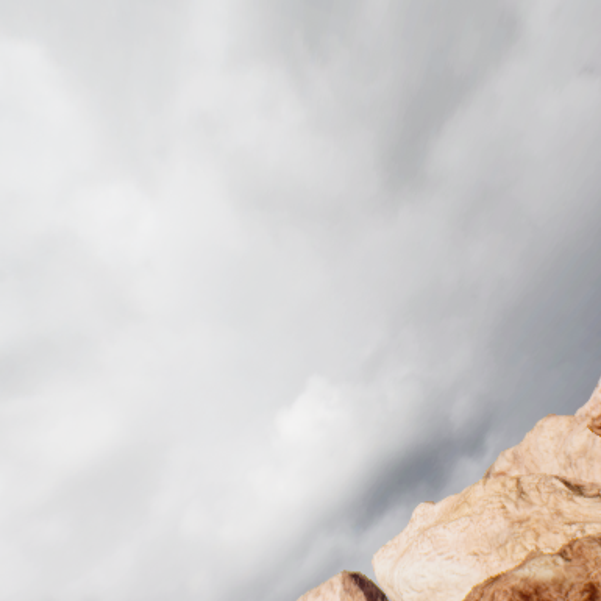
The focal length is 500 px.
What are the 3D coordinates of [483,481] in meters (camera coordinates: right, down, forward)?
(12.96, 12.55, 33.53)

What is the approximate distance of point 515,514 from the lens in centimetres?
3040

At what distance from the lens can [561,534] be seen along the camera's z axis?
2868 centimetres

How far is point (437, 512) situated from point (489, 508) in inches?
259

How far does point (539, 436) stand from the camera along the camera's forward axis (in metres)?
73.6

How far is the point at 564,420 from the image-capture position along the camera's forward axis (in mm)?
70701

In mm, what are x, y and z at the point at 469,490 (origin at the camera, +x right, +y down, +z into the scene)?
(12401, 13643, 34820)

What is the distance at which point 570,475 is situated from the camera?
63173 millimetres

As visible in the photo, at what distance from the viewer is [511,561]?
95.4 feet

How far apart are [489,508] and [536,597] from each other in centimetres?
1108

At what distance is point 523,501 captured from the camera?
3062cm

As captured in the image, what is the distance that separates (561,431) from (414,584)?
48.5m

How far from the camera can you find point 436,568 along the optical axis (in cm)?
3161

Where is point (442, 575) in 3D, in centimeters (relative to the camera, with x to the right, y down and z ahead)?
(931, 1741, 3121)

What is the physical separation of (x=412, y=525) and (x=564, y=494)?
1320cm

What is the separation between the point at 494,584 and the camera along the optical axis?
2152cm
